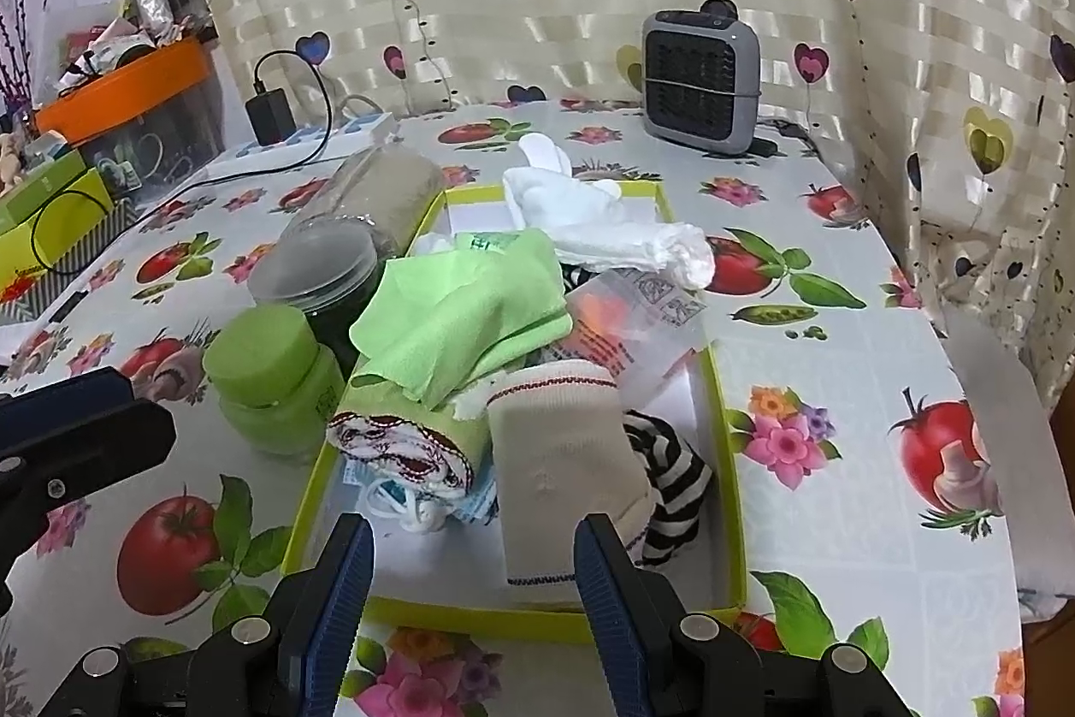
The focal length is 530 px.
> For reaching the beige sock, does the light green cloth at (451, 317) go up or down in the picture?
down
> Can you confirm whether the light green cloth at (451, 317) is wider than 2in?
yes
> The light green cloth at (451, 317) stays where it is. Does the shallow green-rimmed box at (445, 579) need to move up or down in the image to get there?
up
